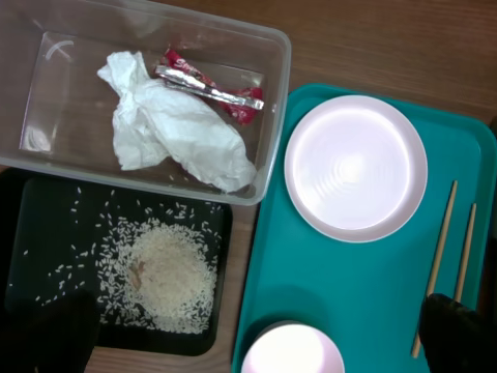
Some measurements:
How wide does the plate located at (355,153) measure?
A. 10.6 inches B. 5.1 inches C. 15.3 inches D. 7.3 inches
D
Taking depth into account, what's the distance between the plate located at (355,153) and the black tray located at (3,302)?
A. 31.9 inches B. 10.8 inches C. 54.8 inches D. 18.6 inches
D
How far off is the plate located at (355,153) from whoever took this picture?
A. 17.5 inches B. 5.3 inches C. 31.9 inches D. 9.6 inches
A
